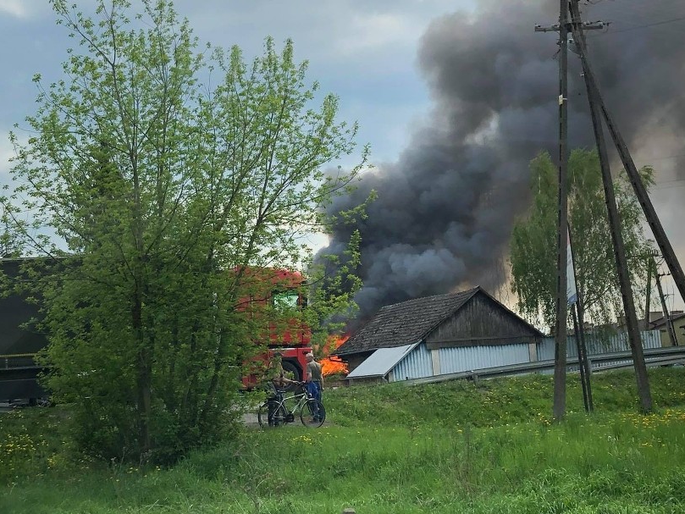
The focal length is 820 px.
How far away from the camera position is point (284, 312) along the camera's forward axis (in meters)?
14.9

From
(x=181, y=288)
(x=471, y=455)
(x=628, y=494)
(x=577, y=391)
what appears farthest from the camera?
(x=577, y=391)

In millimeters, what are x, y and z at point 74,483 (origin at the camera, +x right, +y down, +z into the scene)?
(-4232, 3578, 12875)

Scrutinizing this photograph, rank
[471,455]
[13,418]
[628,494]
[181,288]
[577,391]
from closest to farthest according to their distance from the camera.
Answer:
[628,494] → [471,455] → [181,288] → [13,418] → [577,391]

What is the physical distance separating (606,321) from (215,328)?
31307mm

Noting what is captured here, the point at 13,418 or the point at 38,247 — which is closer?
the point at 38,247

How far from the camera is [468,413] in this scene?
24.5 metres

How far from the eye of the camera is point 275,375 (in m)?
15.4

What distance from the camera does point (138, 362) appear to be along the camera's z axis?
14.3 m

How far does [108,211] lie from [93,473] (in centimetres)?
442

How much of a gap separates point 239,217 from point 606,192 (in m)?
9.83

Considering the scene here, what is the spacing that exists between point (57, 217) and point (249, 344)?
4031 millimetres

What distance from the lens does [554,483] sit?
32.9ft

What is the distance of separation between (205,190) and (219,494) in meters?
5.62

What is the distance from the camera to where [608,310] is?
4139 centimetres

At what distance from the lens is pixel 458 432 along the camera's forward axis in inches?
621

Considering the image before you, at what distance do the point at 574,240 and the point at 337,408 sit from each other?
77.8 feet

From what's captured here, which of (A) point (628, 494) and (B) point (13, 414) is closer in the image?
(A) point (628, 494)

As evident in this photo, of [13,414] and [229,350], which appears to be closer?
[229,350]

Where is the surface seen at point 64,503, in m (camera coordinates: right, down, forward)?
(-3.67, 3.26, 10.80)

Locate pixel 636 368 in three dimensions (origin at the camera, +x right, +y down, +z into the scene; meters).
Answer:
(7.38, 2.81, 20.46)

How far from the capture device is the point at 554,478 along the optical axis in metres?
10.2

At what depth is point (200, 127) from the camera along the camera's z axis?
1456 cm
